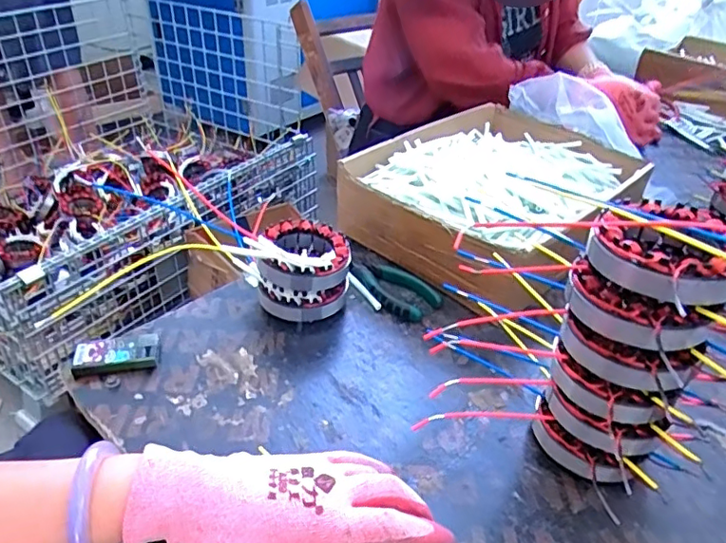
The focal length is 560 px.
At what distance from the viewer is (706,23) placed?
4.056 feet

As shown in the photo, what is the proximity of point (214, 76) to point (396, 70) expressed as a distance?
0.650 meters

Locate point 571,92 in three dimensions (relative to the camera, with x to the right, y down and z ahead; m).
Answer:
(0.283, -0.243, 0.766)

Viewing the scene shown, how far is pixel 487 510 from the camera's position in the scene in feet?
1.303

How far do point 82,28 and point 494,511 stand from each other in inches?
64.62

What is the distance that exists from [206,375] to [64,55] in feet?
4.547

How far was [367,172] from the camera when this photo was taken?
642 millimetres

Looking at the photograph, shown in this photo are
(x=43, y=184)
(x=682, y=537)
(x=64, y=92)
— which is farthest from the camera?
(x=64, y=92)

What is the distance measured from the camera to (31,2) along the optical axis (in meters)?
1.437

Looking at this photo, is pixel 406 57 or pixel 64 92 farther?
pixel 64 92

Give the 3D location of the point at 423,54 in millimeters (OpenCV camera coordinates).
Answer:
(97, -348, 906)

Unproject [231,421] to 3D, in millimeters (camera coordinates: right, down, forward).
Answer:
(-103, 117, 440)

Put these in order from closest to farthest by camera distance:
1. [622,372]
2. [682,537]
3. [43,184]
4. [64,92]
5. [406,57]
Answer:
1. [622,372]
2. [682,537]
3. [406,57]
4. [43,184]
5. [64,92]

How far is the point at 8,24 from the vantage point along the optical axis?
4.481 feet

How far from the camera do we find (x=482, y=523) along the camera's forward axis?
0.388m

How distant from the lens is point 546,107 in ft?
2.578

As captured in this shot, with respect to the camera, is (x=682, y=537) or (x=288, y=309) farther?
(x=288, y=309)

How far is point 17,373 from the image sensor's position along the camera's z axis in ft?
3.488

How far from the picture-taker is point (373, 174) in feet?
2.099

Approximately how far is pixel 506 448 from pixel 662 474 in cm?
11.5

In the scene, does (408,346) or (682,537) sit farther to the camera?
(408,346)

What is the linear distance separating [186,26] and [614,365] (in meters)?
1.410

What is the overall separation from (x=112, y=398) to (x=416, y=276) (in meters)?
0.309
